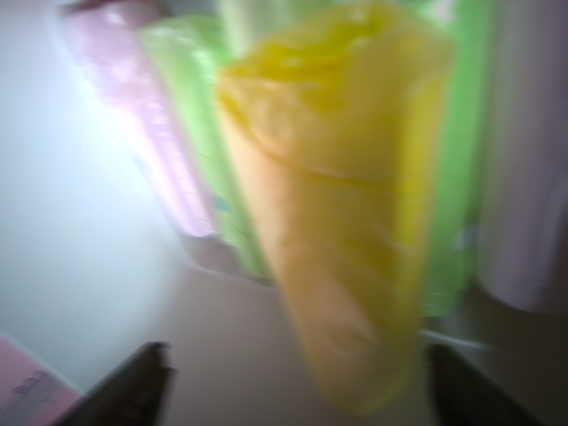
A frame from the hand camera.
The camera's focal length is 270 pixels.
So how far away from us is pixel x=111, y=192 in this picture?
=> About 8 in.
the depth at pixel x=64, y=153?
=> About 7 in.
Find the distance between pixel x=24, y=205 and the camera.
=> About 7 in.
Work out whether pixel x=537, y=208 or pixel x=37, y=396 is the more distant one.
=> Pixel x=37, y=396.
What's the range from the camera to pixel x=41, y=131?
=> About 7 in.
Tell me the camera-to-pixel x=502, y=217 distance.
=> About 4 in.
